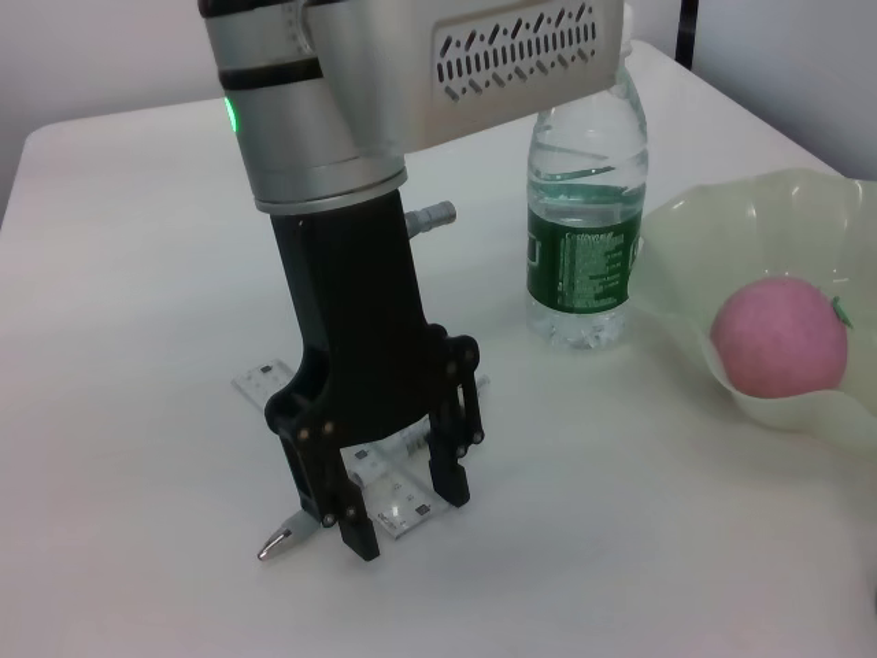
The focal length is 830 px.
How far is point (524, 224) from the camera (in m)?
0.57
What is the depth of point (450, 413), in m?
0.34
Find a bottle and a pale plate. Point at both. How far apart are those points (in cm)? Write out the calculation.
Bottle: at (589, 147), depth ≈ 39.4 cm
Pale plate: at (799, 222), depth ≈ 49.0 cm
Offset in the image plane ≈ 14.1 cm
Depth offset = 49.0 − 39.4 = 9.6 cm
Total distance = √(offset in the image plane² + depth offset²) = √(14.1² + 9.6²) = 17.1 cm
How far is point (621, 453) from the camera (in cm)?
39.9
